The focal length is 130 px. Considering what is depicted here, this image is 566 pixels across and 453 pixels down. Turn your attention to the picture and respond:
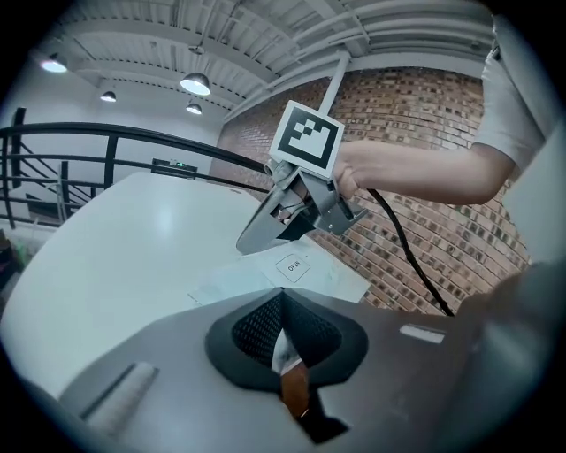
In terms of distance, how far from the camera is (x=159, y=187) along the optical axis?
369mm

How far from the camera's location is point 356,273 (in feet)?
1.01

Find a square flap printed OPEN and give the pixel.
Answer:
(294, 264)

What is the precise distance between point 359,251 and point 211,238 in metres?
0.95

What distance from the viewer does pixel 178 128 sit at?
3.53 m

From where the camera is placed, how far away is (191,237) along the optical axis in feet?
0.74

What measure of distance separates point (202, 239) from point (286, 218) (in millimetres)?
185

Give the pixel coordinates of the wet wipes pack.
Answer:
[266,282]

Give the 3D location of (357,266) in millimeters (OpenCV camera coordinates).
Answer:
(542, 310, 872)

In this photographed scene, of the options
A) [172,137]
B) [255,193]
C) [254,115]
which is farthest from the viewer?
[254,115]

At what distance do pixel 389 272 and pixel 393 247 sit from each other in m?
0.16

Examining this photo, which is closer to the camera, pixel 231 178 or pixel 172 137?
pixel 172 137

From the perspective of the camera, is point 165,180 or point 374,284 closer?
point 165,180

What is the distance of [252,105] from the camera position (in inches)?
102.37

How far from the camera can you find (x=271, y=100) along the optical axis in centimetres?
196.8

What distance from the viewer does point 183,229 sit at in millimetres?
234

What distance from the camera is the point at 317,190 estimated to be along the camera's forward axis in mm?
128

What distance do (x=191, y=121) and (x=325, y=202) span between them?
6270mm

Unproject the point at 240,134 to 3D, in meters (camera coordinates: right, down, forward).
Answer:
(-1.065, -2.227, 2.898)
